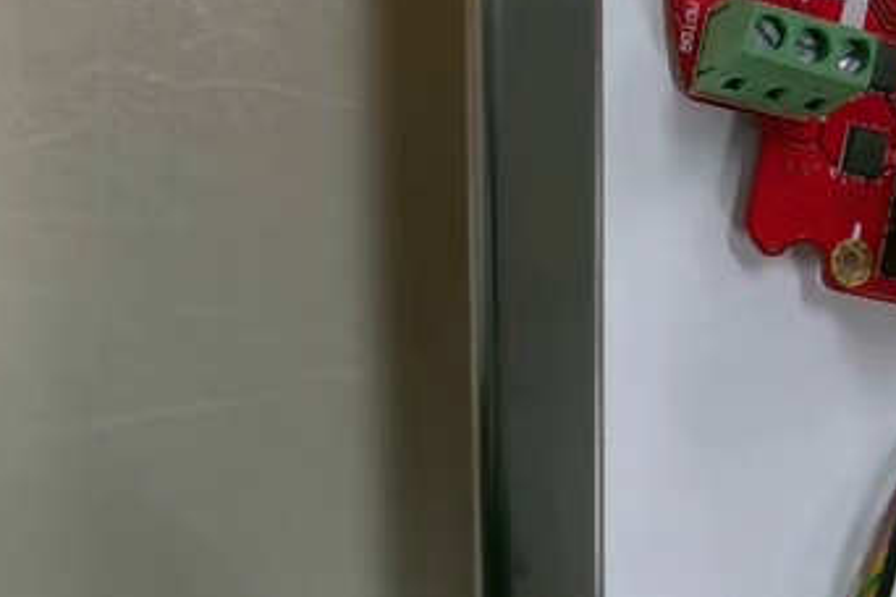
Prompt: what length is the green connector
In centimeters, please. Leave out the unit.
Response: 1.9

